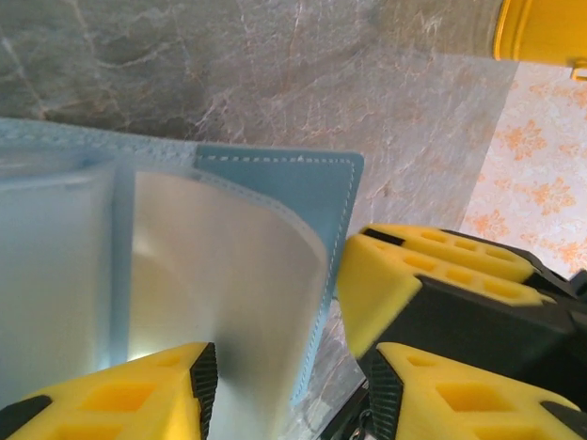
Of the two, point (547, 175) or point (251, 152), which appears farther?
point (547, 175)

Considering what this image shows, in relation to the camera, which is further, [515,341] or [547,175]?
[547,175]

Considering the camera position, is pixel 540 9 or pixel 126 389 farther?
pixel 540 9

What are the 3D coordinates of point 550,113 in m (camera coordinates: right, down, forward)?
(0.348, -0.145, 0.502)

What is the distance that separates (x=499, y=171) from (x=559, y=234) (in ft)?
0.41

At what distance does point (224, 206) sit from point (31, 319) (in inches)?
1.97

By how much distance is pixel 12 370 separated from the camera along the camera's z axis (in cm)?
8.2

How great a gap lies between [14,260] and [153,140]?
0.131 feet

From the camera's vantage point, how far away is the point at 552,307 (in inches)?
4.04

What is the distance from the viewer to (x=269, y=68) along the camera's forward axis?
0.12 meters

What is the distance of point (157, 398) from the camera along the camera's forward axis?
0.06m

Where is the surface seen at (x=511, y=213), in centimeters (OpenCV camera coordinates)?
(33.5, -0.9, 57.0)

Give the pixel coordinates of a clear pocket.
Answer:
[217, 277]

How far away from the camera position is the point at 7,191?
0.07 m

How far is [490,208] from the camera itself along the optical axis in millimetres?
585

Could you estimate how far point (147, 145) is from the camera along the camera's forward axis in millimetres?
90

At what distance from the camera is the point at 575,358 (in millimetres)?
94

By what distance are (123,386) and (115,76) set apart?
0.07 m
